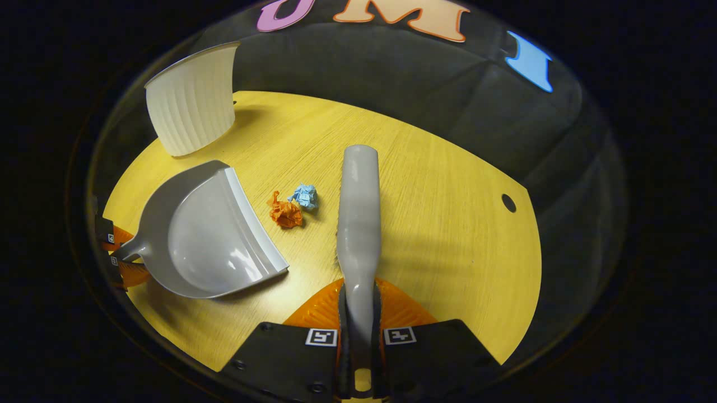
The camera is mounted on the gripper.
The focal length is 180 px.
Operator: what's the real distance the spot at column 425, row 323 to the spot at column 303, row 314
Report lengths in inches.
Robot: 2.5 in
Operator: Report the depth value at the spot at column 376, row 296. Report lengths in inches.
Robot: 4.1 in
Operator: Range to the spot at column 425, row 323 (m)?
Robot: 0.074 m
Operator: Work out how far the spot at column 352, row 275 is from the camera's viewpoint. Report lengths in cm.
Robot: 10.6 cm
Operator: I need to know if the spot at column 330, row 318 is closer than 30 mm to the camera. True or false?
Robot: False
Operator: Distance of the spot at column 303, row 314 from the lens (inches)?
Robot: 3.3 in
